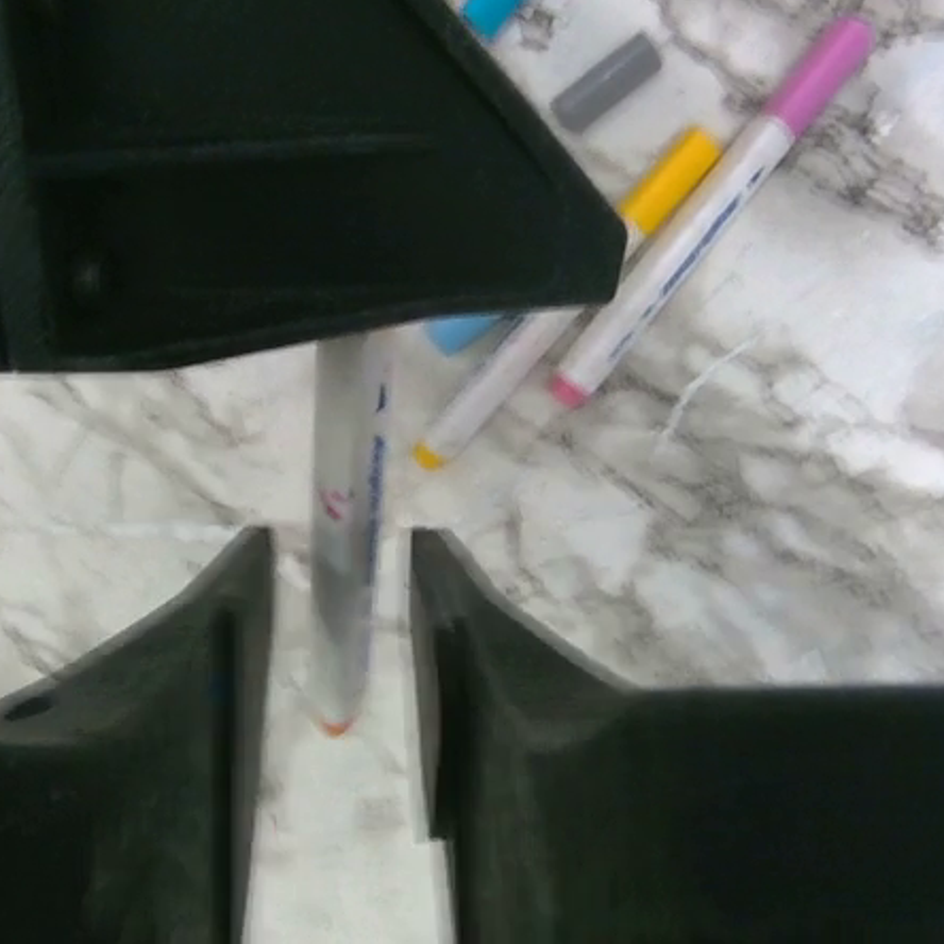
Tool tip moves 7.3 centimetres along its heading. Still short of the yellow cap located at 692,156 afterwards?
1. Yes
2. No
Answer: 1.
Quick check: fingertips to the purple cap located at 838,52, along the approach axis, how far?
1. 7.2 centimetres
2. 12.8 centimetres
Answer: 2.
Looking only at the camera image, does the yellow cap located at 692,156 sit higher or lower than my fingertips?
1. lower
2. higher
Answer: 2.
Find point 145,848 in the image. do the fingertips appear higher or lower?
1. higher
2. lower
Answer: 1.
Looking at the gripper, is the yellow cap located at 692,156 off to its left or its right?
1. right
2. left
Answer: 1.
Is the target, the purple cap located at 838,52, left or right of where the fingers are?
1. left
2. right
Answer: 2.
